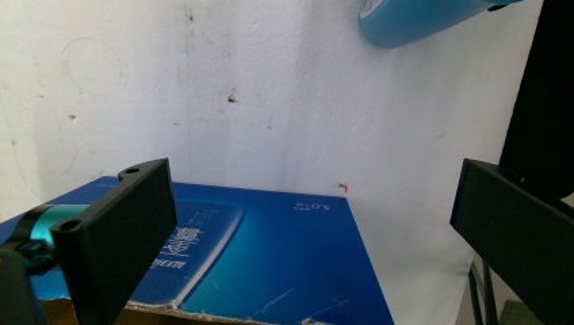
> How much greater is the camera distance to the point at x=202, y=225 than to the point at x=108, y=310?
The point at x=202, y=225 is farther by 5.8 in.
> Seen from the camera, which is farther off, the point at x=402, y=119 or the point at x=210, y=271?
The point at x=402, y=119 is further away.
> Can you tell if the point at x=103, y=161 is more than 20 in away from the camera? True or false?
false
> Tell me the distance from the camera to the point at x=73, y=283.
Estimated at 2.4 in.
> The point at x=517, y=285 is how far from the camera?
Its depth is about 2.9 in.
> How far is the point at x=103, y=161 away from the point at x=402, y=119?
Estimated: 11.5 in.
